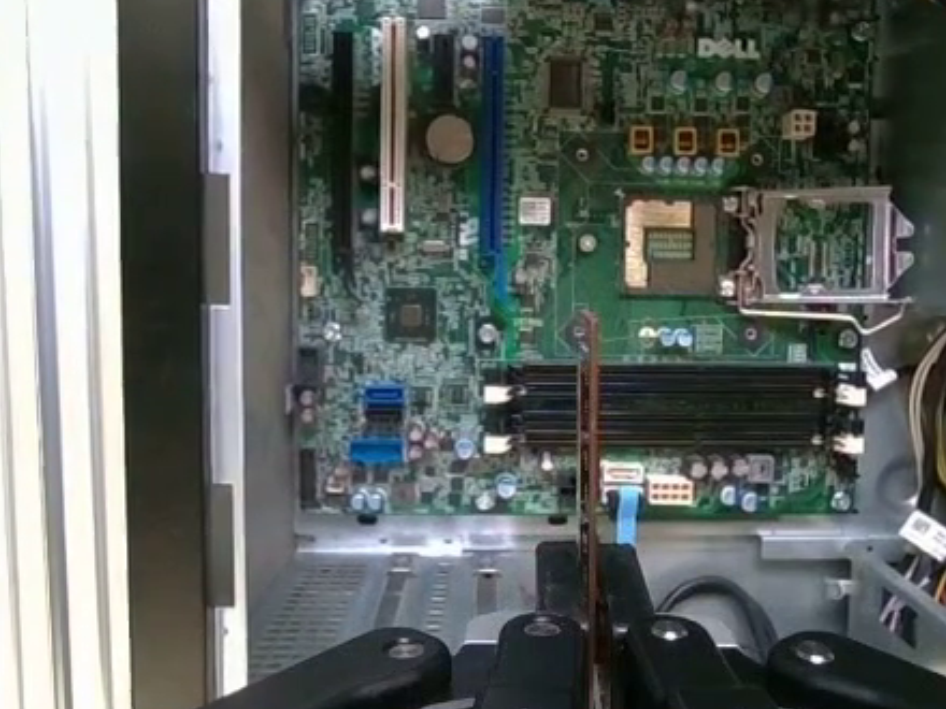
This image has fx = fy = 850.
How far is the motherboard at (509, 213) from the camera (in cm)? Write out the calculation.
True size: about 24.5 cm
Edge pixels: (297, 213), (891, 213)
Size in the image = 891 - 297 = 594 px
Distance = focal length * true size / size in the image = 850 * 24.5 / 594 = 35.1 cm
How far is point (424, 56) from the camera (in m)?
0.353
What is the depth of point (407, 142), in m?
0.355
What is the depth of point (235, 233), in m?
0.209
